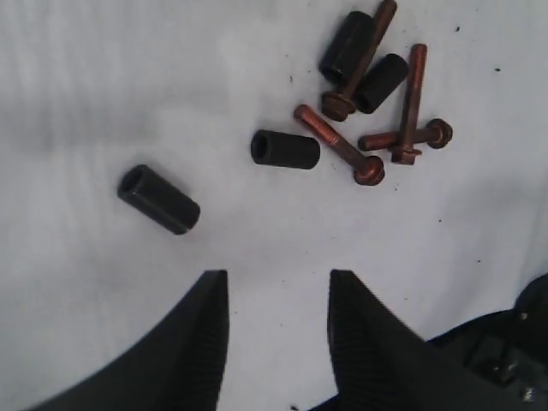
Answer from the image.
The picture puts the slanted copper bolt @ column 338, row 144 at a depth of 0.236 m.
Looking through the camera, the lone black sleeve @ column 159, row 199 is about 0.179 m away.
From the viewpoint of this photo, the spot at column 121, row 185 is 0.181 m away.
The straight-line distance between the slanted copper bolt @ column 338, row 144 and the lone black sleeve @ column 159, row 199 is 0.106 m.
